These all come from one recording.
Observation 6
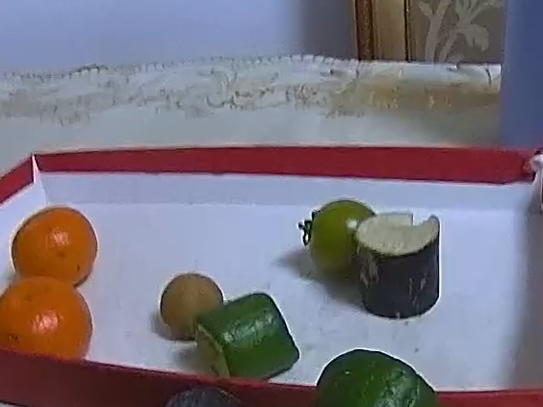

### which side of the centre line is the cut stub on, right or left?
right

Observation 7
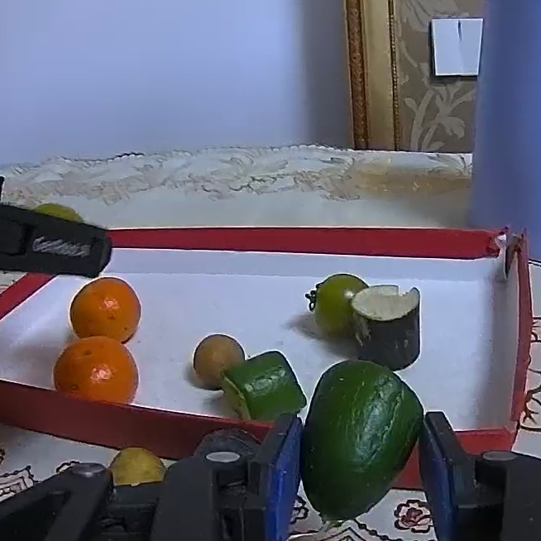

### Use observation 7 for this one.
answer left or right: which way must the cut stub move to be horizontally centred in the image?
left

